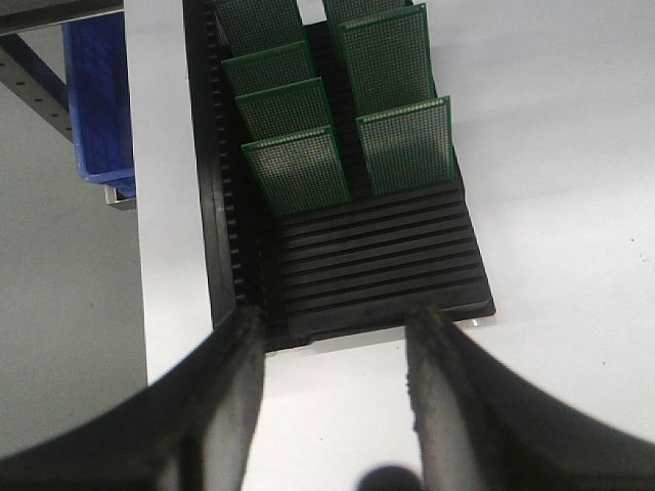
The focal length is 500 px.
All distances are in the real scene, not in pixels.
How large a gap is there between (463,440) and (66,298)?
1.22 m

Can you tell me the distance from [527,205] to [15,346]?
1138mm

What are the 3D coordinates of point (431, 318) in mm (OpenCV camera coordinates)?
(23, 21, 111)

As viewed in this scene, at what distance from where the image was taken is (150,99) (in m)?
0.44

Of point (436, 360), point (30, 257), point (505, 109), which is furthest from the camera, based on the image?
point (30, 257)

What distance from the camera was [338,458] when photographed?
346mm

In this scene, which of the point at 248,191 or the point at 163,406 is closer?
the point at 163,406

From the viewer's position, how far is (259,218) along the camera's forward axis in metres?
0.37

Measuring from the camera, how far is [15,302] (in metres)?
1.14

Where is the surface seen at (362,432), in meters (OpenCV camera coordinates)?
(0.024, 0.145, 0.350)

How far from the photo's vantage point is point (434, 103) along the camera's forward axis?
1.009ft

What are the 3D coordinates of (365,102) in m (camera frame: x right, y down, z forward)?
(0.028, -0.090, 0.377)

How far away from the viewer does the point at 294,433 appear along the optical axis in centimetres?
35.3

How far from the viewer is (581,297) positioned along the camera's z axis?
0.37 metres

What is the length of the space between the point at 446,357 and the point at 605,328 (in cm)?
32.1

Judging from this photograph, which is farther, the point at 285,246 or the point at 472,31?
the point at 472,31

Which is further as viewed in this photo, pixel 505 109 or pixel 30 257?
pixel 30 257

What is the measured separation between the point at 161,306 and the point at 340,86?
220 millimetres

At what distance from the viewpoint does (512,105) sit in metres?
0.42

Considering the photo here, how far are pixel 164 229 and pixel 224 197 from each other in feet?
0.39

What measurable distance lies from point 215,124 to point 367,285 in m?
0.15

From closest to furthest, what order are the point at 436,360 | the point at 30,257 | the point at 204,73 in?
1. the point at 436,360
2. the point at 204,73
3. the point at 30,257

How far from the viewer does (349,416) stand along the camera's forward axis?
0.35 meters
